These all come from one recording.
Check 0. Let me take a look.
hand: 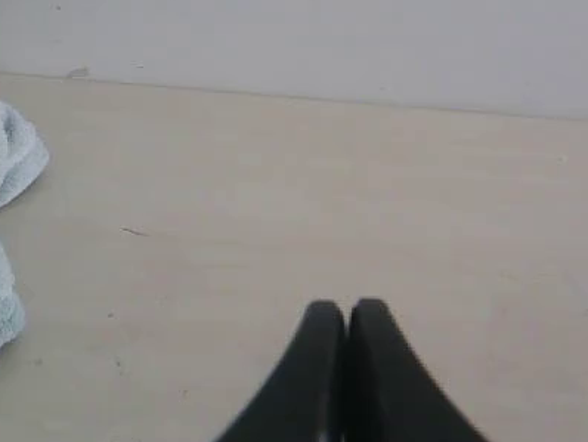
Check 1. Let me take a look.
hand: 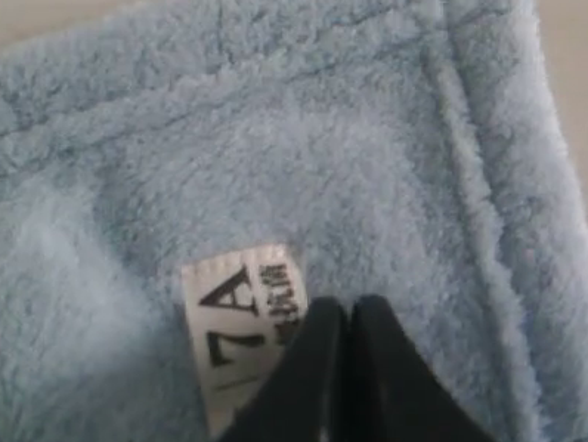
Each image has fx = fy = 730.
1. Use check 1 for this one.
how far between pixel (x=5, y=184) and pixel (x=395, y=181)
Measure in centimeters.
The estimated distance from pixel (x=395, y=181) to pixel (x=5, y=184) is 7.1 centimeters.
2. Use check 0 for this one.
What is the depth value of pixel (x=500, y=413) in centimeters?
The distance between the lens and pixel (x=500, y=413) is 36.5 centimeters.
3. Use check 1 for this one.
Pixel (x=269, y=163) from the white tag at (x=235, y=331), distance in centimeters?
The white tag at (x=235, y=331) lies at a distance from pixel (x=269, y=163) of about 3.0 centimeters.
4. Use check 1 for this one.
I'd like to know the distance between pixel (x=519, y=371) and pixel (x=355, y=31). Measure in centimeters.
Going straight from pixel (x=519, y=371) to pixel (x=355, y=31) covers 6.8 centimeters.
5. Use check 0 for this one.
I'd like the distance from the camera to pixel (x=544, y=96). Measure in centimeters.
The z-distance from the camera to pixel (x=544, y=96) is 66.1 centimeters.
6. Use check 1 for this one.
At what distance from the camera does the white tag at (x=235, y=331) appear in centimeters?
The distance from the camera to the white tag at (x=235, y=331) comes out to 12.7 centimeters.
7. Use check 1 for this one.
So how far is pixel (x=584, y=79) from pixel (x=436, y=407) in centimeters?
A straight line from pixel (x=584, y=79) to pixel (x=436, y=407) would be 7.9 centimeters long.
